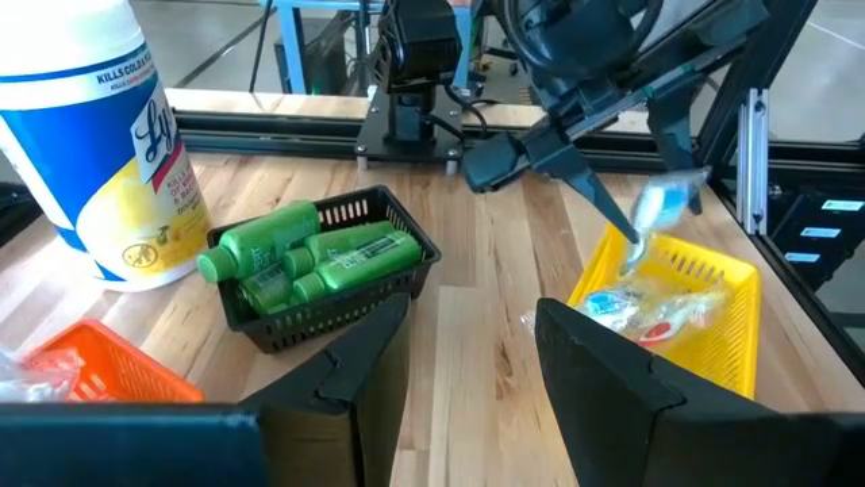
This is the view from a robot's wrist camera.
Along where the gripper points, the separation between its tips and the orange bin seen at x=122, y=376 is 5.6in.
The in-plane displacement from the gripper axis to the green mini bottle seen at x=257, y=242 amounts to 5.5in left and 1.9in down.
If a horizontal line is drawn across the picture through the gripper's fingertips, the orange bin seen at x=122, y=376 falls below it.
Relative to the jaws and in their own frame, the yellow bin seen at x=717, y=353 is 7.5in right, 4.8in down and 6.7in forward.
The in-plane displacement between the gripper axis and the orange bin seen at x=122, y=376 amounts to 8.6in left and 4.8in down.
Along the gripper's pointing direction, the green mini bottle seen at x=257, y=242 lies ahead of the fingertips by 7.9in.
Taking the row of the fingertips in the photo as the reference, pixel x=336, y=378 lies below it.
